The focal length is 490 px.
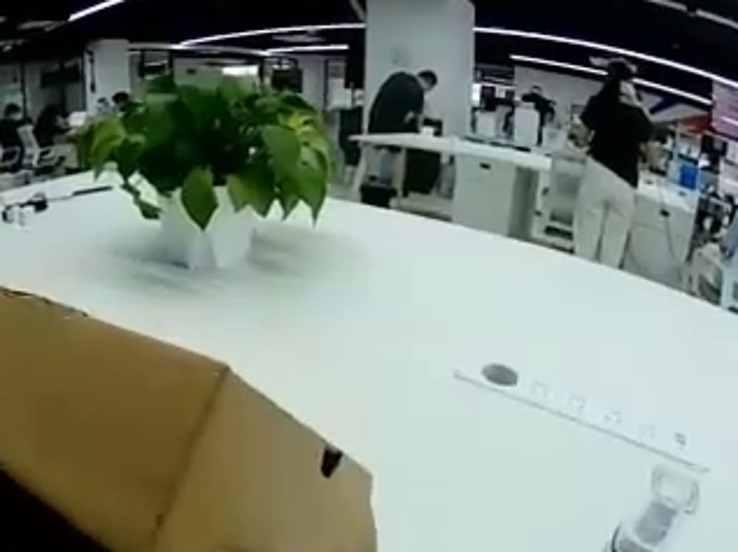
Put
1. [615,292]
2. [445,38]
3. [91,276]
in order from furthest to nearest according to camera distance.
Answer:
[445,38] > [615,292] > [91,276]

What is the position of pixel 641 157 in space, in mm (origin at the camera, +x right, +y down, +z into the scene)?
(1488, -669, 2305)

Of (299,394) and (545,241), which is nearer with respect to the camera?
(299,394)

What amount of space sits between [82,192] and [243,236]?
2.745 feet

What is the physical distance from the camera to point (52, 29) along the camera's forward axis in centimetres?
494.6

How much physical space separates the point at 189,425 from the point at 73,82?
697.3 cm

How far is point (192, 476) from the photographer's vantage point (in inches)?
2.93

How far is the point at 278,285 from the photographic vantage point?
2.150ft

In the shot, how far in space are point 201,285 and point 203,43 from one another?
634.4 centimetres

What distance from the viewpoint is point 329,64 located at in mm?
5943

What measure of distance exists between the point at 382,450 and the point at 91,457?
312mm

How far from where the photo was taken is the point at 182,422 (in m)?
0.08

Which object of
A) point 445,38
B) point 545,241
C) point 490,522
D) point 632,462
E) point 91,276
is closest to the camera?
point 490,522

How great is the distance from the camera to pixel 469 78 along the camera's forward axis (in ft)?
18.07

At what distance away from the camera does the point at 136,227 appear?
0.90 m

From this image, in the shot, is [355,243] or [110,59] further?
[110,59]

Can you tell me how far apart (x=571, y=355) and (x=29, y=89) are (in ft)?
22.34

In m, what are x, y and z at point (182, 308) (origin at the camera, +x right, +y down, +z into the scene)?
(-0.224, 0.037, 0.563)

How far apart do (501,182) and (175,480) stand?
3.14 meters

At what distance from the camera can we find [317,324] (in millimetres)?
555

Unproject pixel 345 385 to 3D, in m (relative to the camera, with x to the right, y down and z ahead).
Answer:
(-0.020, 0.100, 0.445)

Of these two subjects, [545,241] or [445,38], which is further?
[445,38]

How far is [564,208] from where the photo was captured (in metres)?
2.86
